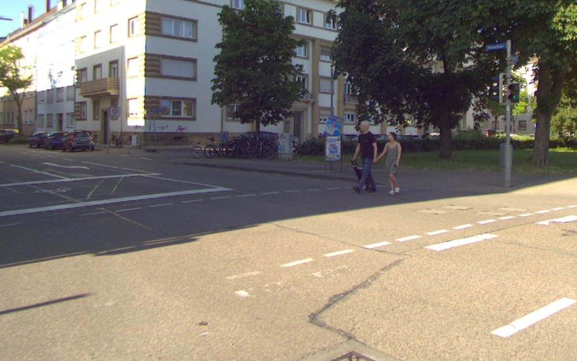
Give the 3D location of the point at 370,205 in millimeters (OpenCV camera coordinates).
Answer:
(1636, 464, 9904)

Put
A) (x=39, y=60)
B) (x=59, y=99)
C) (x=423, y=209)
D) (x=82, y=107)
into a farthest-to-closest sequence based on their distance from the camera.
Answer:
(x=39, y=60)
(x=59, y=99)
(x=82, y=107)
(x=423, y=209)

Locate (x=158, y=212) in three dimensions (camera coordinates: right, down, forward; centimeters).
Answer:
(-243, 56, 943)

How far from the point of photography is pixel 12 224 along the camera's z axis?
860 cm

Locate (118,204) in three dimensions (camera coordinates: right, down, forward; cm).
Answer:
(-348, 46, 1035)

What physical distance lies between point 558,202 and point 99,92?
129ft

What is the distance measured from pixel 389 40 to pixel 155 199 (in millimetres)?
15395

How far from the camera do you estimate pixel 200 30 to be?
131 feet

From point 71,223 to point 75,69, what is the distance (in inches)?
1798

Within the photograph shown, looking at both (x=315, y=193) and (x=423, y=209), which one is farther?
(x=315, y=193)

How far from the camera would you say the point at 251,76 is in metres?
28.1

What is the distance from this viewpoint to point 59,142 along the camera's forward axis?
40.6 metres

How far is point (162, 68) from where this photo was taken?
38.3 meters

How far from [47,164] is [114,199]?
11.8m

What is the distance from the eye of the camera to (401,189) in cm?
1268

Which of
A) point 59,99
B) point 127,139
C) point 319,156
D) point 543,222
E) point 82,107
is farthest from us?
point 59,99

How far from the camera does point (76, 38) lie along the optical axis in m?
48.8

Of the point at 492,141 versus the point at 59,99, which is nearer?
the point at 492,141

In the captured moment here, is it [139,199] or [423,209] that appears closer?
[423,209]

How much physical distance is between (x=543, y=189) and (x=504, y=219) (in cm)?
587

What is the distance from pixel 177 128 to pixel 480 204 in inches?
1272

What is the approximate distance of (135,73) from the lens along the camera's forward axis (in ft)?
126

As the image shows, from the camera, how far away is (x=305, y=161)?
22265 mm
